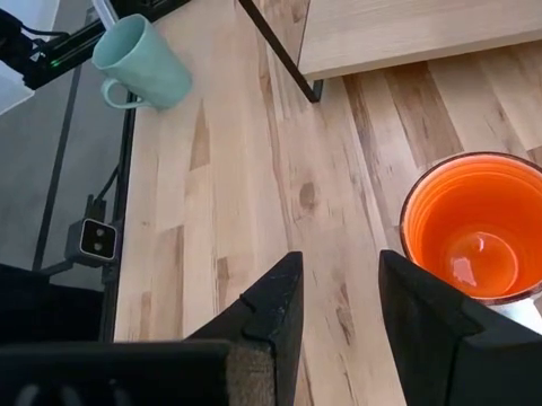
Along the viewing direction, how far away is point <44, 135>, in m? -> 2.554 m
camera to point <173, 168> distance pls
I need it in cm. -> 48.9 cm
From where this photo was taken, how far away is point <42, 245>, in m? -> 2.071 m
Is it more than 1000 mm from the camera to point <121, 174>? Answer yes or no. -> No
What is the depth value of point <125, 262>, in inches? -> 18.2 in
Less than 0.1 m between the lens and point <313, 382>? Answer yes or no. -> No
